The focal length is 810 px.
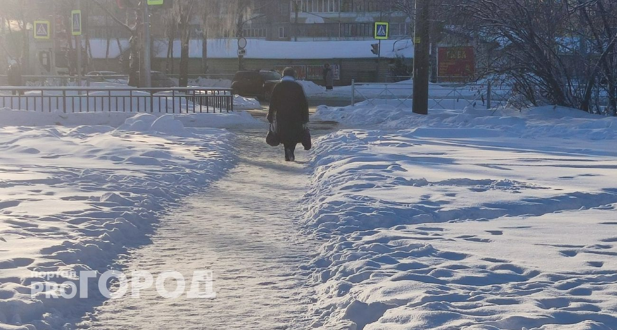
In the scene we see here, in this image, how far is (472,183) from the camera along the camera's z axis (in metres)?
9.77

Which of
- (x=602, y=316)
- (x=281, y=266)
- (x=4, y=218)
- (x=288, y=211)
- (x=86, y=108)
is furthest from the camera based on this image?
(x=86, y=108)

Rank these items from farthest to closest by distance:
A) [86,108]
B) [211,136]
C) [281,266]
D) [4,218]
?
[86,108], [211,136], [4,218], [281,266]

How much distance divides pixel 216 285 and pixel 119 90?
1745cm

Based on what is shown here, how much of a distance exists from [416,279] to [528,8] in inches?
554

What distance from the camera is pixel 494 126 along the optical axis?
18062 millimetres

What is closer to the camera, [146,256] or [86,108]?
[146,256]

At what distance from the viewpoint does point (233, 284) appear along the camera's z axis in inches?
221

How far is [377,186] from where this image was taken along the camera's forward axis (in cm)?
958

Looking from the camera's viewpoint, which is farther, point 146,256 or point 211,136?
point 211,136

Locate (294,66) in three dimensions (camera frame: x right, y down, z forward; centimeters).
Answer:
(-99, -724, 5947)

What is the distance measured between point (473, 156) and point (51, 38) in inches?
1166

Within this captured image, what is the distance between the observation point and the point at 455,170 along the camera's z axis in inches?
438

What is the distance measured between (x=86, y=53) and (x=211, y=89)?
21673mm

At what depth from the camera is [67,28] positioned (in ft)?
148

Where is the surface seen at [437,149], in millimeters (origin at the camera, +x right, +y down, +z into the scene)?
(2241, -276, 14141)

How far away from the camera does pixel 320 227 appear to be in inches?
298

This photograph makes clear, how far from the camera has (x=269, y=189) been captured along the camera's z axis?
34.0ft

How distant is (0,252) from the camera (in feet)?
19.5

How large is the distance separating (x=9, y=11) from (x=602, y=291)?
56.1 m

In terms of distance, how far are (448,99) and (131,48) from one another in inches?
540

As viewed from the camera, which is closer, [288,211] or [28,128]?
[288,211]

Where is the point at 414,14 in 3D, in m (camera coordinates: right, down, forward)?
(2.82, -4.01, 21.64)
